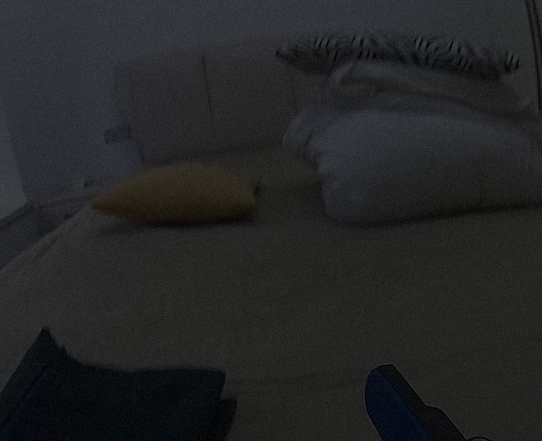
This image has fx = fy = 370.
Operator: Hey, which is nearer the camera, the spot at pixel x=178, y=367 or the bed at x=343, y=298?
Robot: the spot at pixel x=178, y=367
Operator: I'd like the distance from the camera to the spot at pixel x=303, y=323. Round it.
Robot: 21 in
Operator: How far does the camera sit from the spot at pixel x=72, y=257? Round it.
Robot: 32 in
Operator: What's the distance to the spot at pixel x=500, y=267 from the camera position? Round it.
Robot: 24 in
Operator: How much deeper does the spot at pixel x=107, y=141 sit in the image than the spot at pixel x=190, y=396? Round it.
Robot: 76 in
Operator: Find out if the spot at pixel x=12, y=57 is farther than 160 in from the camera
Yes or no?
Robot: no
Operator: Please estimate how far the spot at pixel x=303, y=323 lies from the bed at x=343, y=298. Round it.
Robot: 4 in
